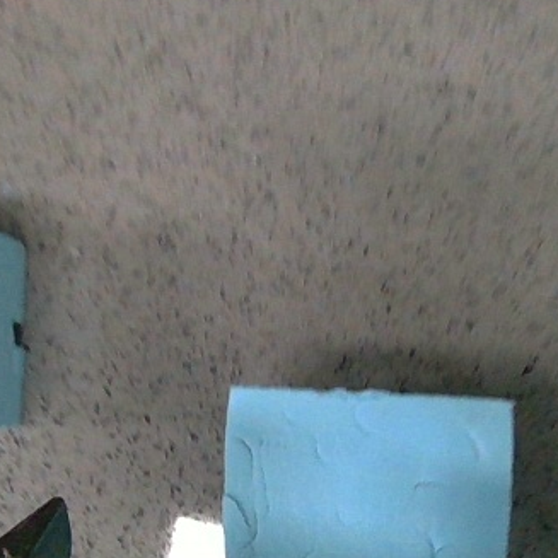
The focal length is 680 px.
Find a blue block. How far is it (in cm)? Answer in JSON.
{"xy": [369, 500], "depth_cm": 13.8}
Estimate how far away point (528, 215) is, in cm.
19.2
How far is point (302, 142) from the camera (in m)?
0.21
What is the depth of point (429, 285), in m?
0.20
